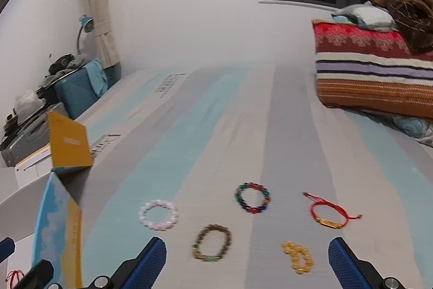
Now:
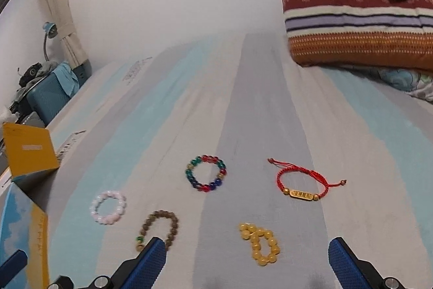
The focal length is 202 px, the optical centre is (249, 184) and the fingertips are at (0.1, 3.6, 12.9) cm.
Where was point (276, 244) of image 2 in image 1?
[310, 258]
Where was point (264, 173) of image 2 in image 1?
[301, 204]
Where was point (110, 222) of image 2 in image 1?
[162, 228]
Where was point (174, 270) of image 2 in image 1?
[228, 274]
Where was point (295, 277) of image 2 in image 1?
[324, 284]
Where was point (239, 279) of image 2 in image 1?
[282, 283]
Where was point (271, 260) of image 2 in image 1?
[306, 270]
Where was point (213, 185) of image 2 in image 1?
[259, 208]
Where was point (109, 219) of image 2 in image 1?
[161, 226]
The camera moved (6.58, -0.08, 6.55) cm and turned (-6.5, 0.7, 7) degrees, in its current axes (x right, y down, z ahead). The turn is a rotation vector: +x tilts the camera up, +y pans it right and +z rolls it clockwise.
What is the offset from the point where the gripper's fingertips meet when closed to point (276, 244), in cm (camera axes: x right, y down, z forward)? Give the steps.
In image 1: (310, 258)
Lens distortion: too large to triangulate
Depth ≈ 21.3 cm
Right of the camera ≈ 3.0 cm
Down from the camera ≈ 6.6 cm
From the fingertips = (right, down, depth) - fingertips = (3.0, 6.6, 21.3) - (0.1, 3.6, 12.9) = (2.9, 3.0, 8.4) cm
Between the fingers? no
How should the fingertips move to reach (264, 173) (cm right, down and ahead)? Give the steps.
In image 1: (301, 204)
Lens distortion: small
Corrected for the turn = (301, 204) rotated by (6.5, -0.7, -7) degrees = (299, 175)
Shift in x = 299 - 264 = 35 px
Pixels from centre = 299 - 249 = 50 px
Depth = (focal length · move right - pixels from centre · move ahead) / shift = (202 · 6.58 - 50 · 6.55) / 35 = (1329.16 - 327.5) / 35 = 1001.66 / 35 = 28.6 cm
Right of the camera = (x - centre x) · depth / focal length = (264 - 249) · 28.6 / 202 = 2.1 cm
Down from the camera = (y - centre y) · depth / focal length = (173 - 184) · 28.6 / 202 = -1.6 cm
From the fingertips = (right, down, depth) - fingertips = (2.1, -1.6, 28.6) - (0.1, 3.6, 12.9) = (2.0, -5.2, 15.7) cm
Between the fingers? no
